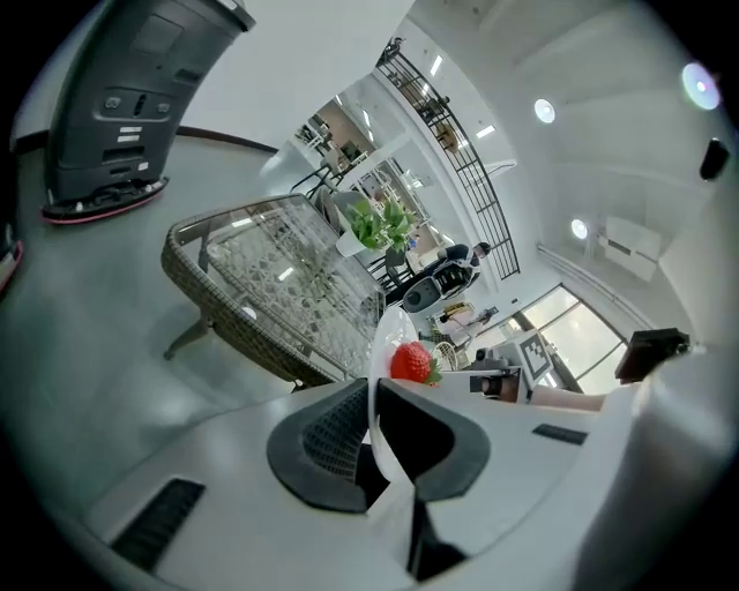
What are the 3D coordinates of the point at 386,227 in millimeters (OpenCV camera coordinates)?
(53, -247, 617)

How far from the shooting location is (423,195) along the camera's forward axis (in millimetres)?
4258

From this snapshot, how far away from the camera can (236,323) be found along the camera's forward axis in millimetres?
232

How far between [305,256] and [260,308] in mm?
252

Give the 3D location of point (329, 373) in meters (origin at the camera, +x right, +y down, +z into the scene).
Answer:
(-0.083, 0.155, 0.321)

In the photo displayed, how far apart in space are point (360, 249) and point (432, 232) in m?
4.60

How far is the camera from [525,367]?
0.16 meters

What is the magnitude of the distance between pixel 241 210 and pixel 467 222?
17.192 feet

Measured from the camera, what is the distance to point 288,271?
0.39 m

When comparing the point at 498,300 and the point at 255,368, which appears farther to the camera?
the point at 498,300

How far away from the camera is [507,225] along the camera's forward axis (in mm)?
4423

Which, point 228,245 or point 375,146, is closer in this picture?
point 228,245

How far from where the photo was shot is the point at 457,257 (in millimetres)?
1797

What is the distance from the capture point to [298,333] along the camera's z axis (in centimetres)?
32.4

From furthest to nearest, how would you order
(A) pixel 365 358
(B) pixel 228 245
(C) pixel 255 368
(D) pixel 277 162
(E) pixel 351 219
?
(D) pixel 277 162, (C) pixel 255 368, (E) pixel 351 219, (A) pixel 365 358, (B) pixel 228 245

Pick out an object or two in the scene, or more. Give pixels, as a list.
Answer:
- plate (382, 346)
- strawberry (412, 363)

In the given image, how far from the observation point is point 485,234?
4.40 metres

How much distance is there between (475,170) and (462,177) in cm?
44.4
